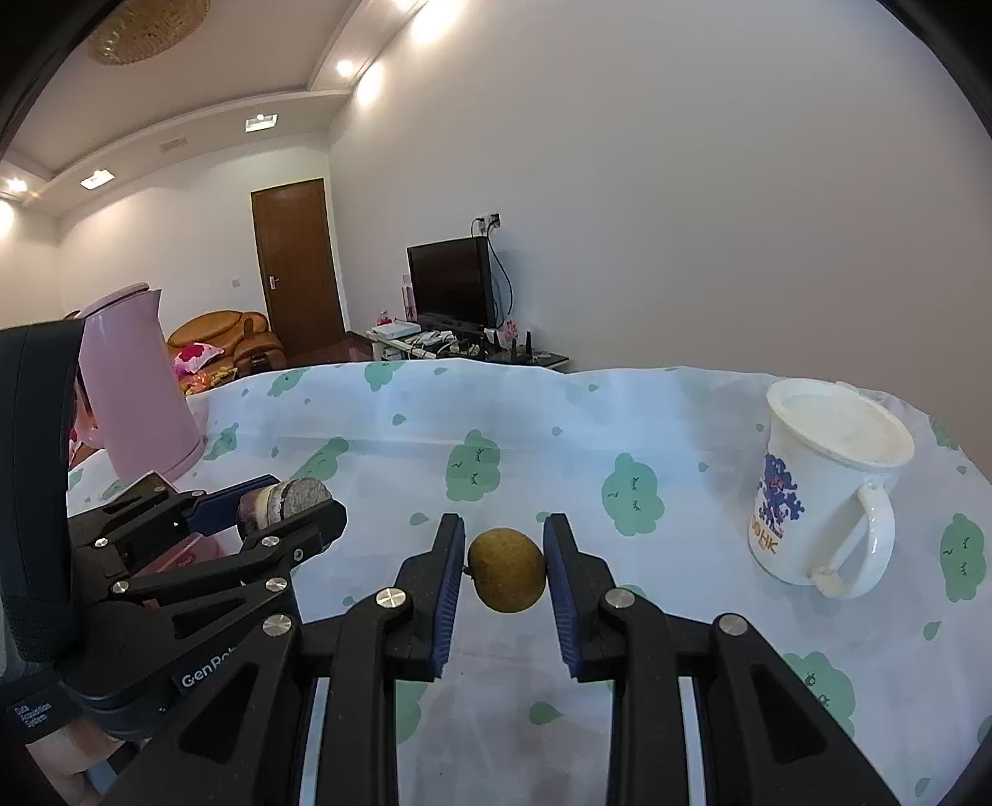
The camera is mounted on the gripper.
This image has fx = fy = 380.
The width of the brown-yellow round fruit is 2.2 cm.
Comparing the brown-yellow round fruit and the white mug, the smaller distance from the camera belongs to the brown-yellow round fruit.
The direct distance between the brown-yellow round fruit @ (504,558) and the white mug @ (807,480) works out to 15.0 cm.
